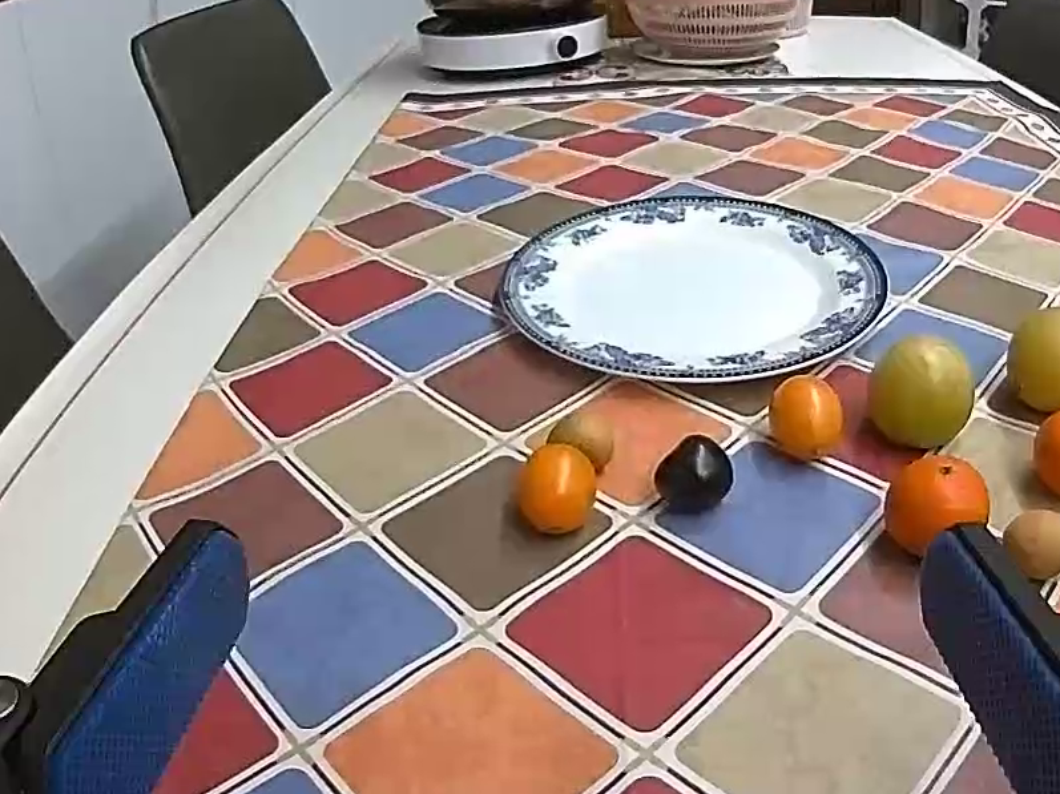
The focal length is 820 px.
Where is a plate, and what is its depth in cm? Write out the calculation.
Pixel: (685, 289)
Endpoints: (499, 287), (887, 287)
Apparent size = 887 - 499 = 388 px
Actual size ≈ 21.9 cm
Distance = focal length × actual size / apparent size = 820 × 21.9 / 388 = 46.3 cm
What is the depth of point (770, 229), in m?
0.52
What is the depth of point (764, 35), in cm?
95.5
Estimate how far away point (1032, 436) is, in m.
0.33
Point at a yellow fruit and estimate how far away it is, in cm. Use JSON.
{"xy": [1055, 355], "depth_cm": 32.5}
